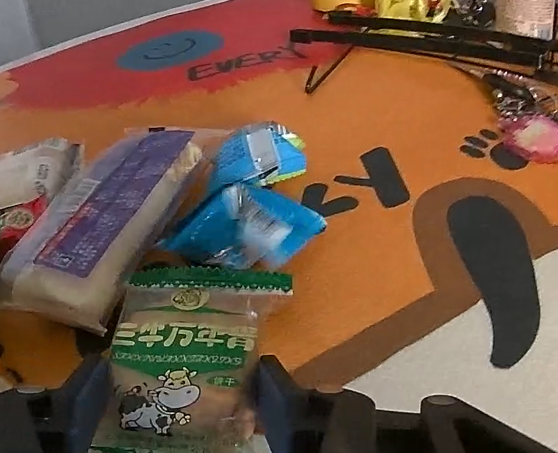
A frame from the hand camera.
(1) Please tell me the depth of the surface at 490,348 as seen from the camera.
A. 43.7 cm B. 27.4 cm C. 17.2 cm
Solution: C
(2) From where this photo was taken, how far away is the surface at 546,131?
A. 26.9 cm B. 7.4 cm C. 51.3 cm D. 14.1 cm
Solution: A
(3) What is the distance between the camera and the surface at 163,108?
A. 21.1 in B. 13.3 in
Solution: B
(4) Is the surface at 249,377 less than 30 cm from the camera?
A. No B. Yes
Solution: B
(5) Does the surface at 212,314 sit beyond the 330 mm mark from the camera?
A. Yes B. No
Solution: B
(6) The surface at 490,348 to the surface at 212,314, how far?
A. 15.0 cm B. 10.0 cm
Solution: B
